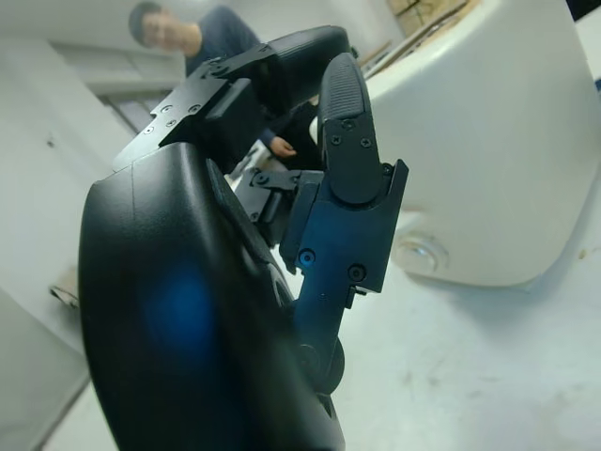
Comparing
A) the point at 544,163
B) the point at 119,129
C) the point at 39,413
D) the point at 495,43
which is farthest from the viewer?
the point at 119,129

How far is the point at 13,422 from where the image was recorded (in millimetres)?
1192

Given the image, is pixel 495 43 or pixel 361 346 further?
pixel 361 346

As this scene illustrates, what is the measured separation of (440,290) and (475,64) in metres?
0.176

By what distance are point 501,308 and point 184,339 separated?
23.4 centimetres

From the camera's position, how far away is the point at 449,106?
0.471ft

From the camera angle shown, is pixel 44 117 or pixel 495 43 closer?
pixel 495 43

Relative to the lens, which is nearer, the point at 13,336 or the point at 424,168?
the point at 424,168

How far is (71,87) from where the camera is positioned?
2.479 m

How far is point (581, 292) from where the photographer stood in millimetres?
175

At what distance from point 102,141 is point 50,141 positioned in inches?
19.10

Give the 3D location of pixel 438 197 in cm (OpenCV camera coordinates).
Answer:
(9.1, -1.3, 17.6)

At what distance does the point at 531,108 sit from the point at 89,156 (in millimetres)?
2917

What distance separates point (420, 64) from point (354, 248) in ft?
0.416

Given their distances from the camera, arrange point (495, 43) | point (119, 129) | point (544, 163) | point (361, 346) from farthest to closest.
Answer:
1. point (119, 129)
2. point (361, 346)
3. point (544, 163)
4. point (495, 43)

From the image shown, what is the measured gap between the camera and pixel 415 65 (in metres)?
0.142

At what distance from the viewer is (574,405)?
5.43 inches

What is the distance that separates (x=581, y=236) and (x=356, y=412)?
211 mm

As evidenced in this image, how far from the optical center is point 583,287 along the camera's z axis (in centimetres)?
17.6

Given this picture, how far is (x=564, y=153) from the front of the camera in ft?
0.599

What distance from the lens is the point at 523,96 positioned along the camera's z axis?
153 mm

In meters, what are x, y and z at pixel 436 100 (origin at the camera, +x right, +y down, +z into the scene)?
(0.073, -0.061, 0.143)

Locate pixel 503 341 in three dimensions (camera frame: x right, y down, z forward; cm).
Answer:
(13.9, 8.1, 18.2)
